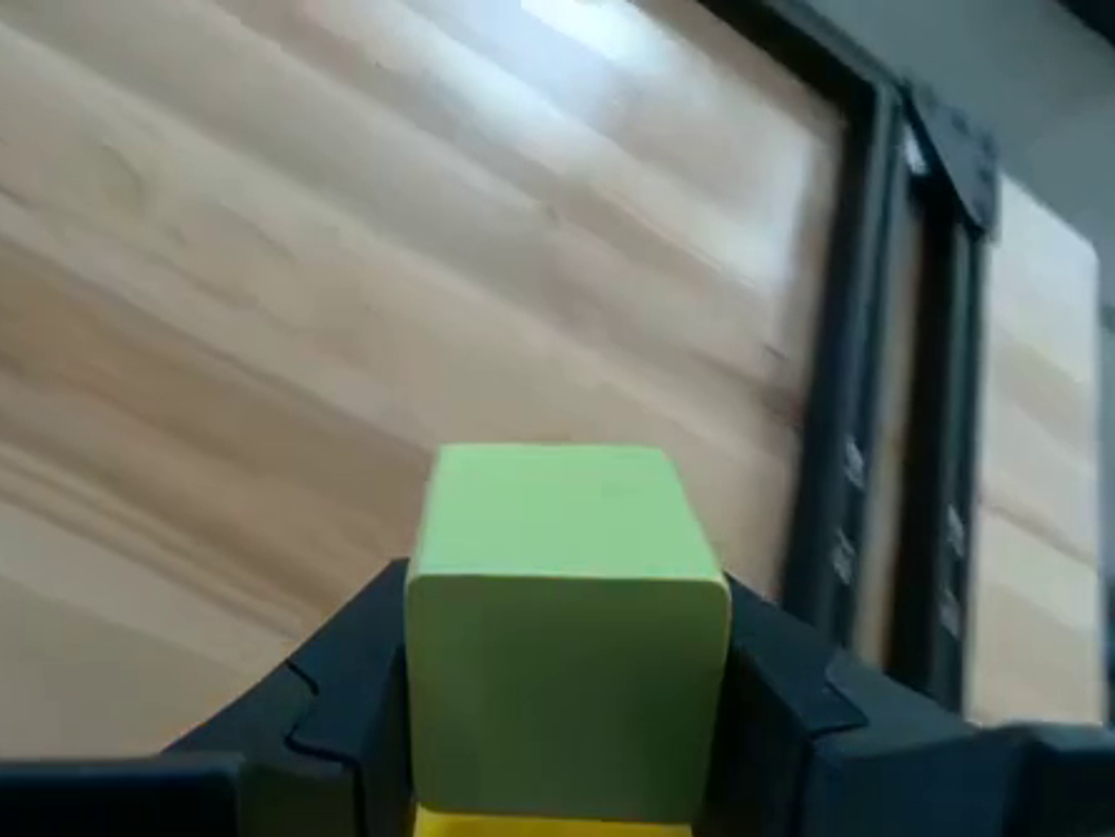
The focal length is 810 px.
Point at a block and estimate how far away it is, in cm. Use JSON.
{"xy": [567, 627], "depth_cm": 7.7}
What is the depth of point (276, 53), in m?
0.26
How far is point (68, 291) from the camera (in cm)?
20.9
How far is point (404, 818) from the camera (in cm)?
8.1
